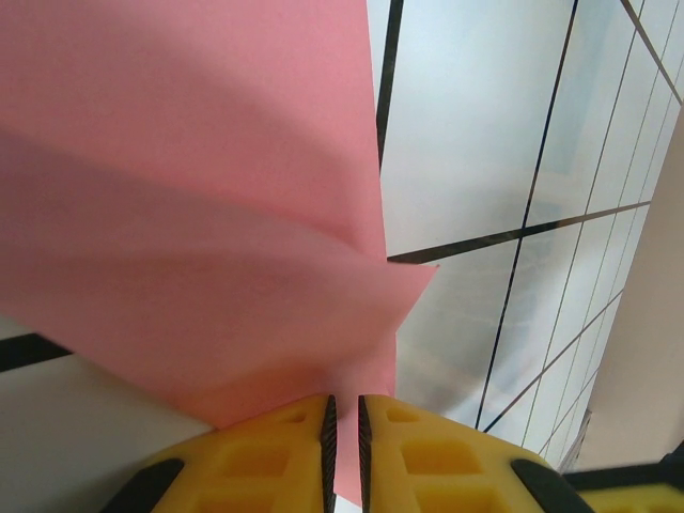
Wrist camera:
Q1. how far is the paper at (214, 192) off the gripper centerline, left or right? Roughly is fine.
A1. Centering the tool tip on the paper at (214, 192) calls for a sideways translation of 0.02 meters left.

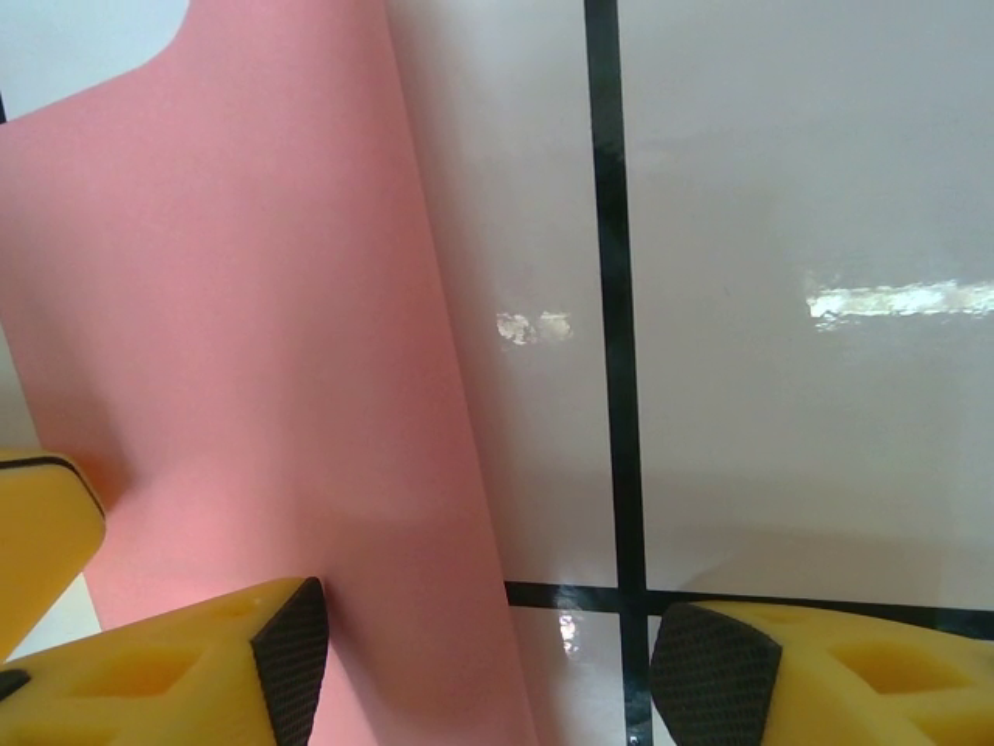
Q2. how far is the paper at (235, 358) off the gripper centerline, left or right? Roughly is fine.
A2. Centering the tool tip on the paper at (235, 358) calls for a sideways translation of 0.04 meters left.

